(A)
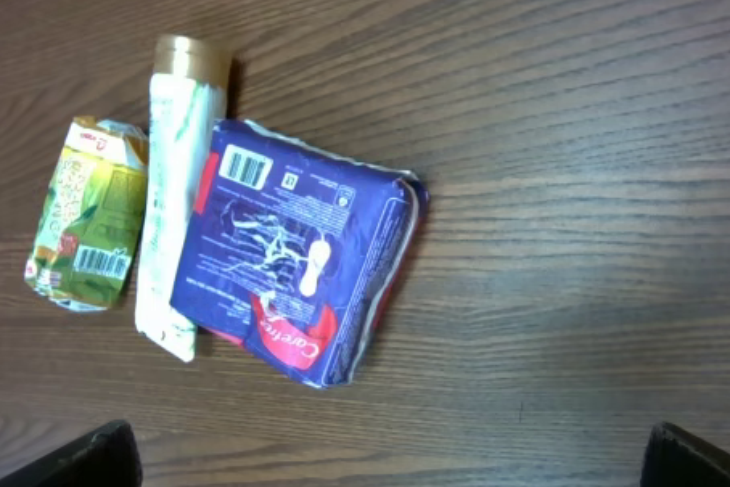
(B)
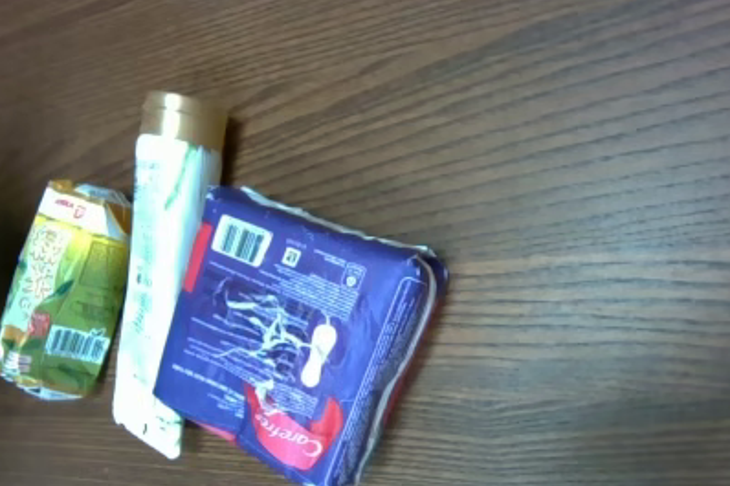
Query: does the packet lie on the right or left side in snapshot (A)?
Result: Left
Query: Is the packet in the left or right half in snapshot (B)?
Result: Left
